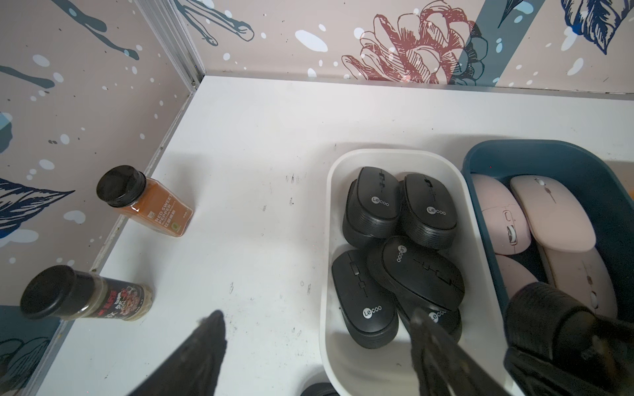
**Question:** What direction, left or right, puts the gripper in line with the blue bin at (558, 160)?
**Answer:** From what I can see, right.

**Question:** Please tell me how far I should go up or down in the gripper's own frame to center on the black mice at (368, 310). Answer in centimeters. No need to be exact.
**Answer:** Move the gripper 12 centimeters down.

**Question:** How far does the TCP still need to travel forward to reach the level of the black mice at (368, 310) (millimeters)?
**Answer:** Estimated 95 millimeters.

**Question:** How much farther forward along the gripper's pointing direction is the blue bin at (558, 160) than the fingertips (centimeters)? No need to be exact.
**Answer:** Approx. 21 centimeters.

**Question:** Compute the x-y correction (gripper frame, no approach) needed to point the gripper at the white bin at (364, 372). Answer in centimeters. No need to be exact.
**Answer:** Shift 5 centimeters right and 18 centimeters down.

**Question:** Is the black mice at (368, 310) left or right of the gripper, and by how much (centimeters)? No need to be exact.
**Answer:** Looks like 6 centimeters right.

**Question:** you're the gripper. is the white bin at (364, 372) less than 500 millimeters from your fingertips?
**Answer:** Yes

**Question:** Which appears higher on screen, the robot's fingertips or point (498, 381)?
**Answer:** The robot's fingertips are higher in the camera image.

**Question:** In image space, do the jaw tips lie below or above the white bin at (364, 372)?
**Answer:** The jaw tips appear above the white bin at (364, 372) in the shot.

